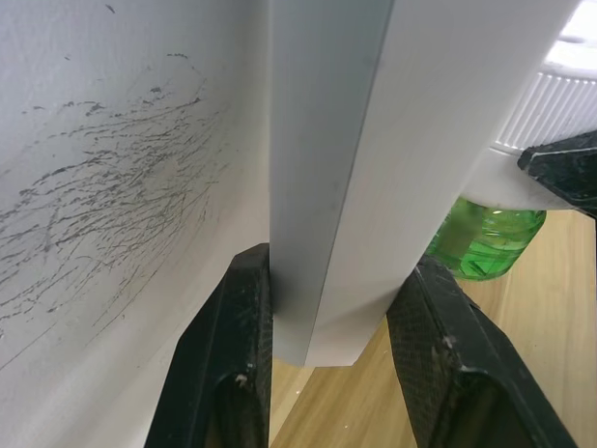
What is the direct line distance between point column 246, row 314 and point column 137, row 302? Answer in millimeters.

~71 mm

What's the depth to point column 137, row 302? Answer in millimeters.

~122 mm

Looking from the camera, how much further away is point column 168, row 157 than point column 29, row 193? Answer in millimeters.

~32 mm

